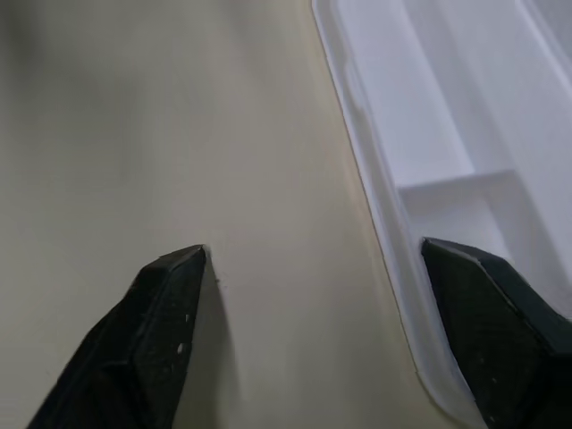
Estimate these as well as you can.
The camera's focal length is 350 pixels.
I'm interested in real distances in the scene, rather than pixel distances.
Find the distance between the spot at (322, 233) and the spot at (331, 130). Roughly 3.9 centimeters.
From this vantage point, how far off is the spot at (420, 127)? It's about 11.7 centimeters away.
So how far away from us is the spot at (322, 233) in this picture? 10.9 centimeters or so.
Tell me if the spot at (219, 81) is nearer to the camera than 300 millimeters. yes
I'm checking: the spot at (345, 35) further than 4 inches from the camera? yes
